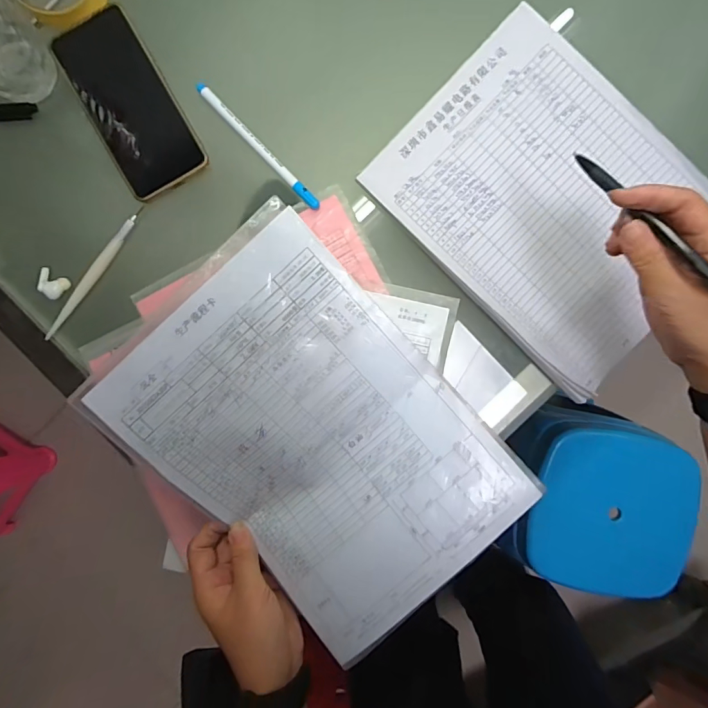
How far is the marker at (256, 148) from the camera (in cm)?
38.5
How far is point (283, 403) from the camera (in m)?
0.321
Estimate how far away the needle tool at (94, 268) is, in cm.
39.4
